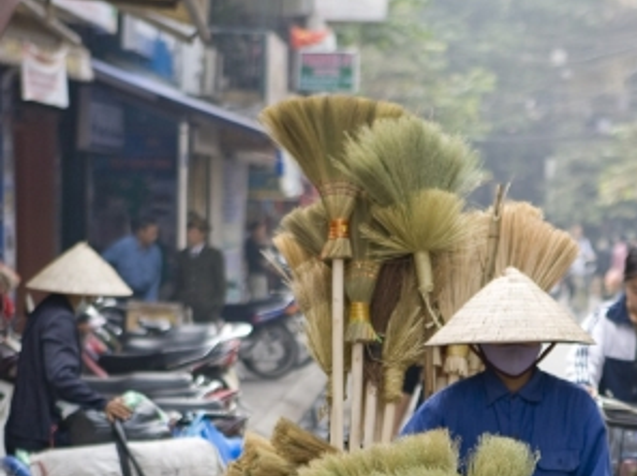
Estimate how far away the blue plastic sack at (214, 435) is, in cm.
864.1
